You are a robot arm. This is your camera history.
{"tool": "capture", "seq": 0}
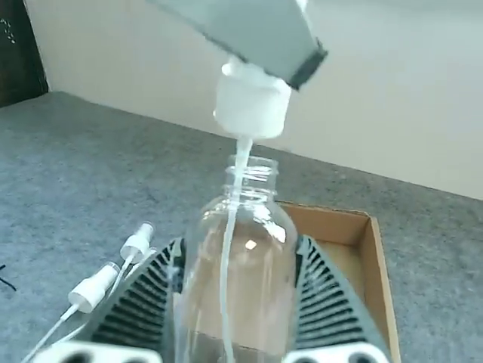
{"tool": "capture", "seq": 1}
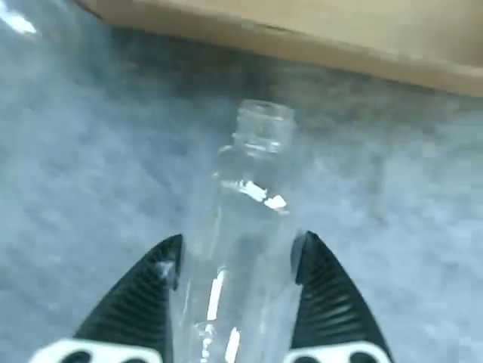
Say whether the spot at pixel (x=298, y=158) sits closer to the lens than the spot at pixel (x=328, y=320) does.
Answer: no
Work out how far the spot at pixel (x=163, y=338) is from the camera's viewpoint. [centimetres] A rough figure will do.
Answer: about 8 centimeters
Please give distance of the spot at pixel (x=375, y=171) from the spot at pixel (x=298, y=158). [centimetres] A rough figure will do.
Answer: about 3 centimeters
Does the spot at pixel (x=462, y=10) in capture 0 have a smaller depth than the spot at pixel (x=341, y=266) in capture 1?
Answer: no
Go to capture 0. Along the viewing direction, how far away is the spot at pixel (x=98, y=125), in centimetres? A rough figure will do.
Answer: about 58 centimeters
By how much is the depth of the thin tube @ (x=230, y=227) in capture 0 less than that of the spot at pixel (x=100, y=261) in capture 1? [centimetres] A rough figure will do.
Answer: 2 centimeters
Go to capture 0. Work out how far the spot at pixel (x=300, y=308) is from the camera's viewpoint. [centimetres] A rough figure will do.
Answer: about 9 centimeters
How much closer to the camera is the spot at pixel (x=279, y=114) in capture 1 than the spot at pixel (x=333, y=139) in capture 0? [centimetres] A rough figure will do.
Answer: 36 centimeters
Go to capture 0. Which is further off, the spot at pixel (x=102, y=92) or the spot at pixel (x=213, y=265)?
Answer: the spot at pixel (x=102, y=92)
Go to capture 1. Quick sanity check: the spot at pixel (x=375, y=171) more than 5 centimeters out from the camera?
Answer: yes
